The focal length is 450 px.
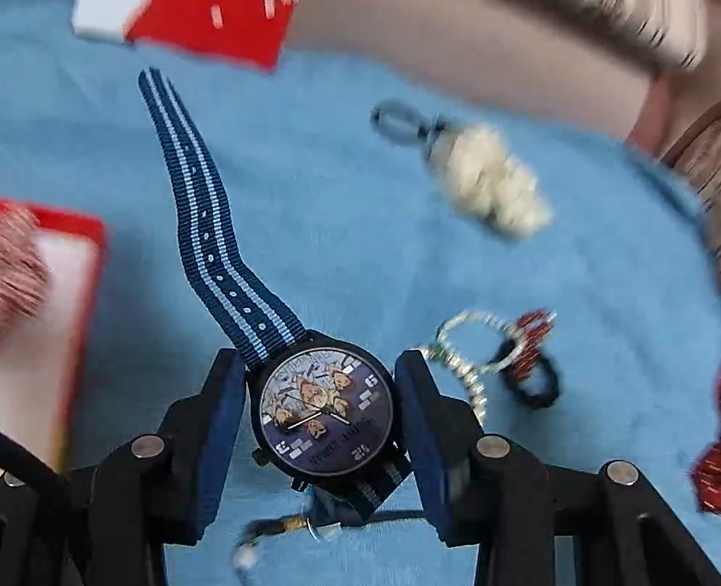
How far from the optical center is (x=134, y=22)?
1.109 feet

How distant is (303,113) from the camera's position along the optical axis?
1.213ft

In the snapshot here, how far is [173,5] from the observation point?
33.6 cm

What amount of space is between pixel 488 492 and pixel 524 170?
376 mm

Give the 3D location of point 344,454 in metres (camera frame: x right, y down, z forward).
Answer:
(-0.003, 0.041, 0.107)

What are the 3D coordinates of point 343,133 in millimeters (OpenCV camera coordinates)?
(-14, -140, 372)

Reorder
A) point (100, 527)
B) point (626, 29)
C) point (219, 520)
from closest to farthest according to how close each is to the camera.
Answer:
point (100, 527) → point (219, 520) → point (626, 29)

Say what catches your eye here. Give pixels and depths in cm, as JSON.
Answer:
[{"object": "watch", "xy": [321, 413], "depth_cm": 11.1}]

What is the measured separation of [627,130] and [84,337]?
72.6 cm

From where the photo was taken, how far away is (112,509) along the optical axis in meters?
0.058

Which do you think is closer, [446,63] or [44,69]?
[44,69]

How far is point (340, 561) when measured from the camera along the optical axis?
0.640 ft

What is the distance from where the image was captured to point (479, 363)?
0.293m

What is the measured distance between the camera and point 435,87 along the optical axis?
0.520 metres

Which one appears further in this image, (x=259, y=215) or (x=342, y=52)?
(x=342, y=52)

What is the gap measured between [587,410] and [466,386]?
113 millimetres

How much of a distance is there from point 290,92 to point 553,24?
365 mm

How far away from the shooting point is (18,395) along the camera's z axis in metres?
0.168
